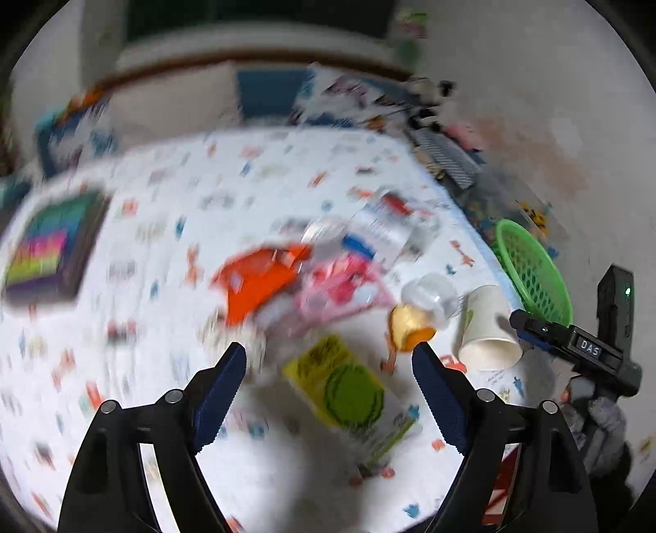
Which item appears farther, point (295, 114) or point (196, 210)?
point (295, 114)

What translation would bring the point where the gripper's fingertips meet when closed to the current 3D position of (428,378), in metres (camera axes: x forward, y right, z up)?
(-0.038, 0.042, -0.006)

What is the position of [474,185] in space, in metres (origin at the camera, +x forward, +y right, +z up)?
(0.898, 0.633, 0.400)

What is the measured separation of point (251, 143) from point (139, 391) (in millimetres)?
460

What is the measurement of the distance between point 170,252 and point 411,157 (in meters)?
0.529

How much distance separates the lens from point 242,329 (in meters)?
0.180

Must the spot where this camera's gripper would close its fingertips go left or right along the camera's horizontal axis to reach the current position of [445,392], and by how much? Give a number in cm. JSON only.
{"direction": "right", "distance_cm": 4.4}

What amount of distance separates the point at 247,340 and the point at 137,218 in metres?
0.275

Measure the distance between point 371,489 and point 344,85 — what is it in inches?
52.82

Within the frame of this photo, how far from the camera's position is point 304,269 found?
10.06 inches

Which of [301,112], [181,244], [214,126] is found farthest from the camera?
[301,112]

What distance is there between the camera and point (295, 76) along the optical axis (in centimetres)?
90.5

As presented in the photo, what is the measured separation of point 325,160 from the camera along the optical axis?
16.99 inches

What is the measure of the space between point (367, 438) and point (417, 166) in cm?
53.1

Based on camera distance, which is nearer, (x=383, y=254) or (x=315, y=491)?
(x=315, y=491)

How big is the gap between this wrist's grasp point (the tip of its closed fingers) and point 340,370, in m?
0.059

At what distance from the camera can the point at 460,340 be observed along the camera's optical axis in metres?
0.263

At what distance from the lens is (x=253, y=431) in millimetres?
177

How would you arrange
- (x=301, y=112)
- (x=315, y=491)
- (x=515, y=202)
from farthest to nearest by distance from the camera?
(x=301, y=112) > (x=515, y=202) > (x=315, y=491)

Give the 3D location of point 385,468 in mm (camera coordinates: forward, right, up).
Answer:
(174, 52, -168)

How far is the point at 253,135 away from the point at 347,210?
29.8 cm

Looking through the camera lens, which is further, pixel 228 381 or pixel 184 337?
pixel 184 337

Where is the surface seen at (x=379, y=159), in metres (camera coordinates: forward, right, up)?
(0.476, 0.109, 0.248)

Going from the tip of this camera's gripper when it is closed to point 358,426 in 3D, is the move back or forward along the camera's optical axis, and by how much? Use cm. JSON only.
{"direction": "forward", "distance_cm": 2.6}

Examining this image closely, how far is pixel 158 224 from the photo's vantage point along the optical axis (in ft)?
0.927

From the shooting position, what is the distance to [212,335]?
0.176 metres

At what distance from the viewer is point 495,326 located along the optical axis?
8.05 inches
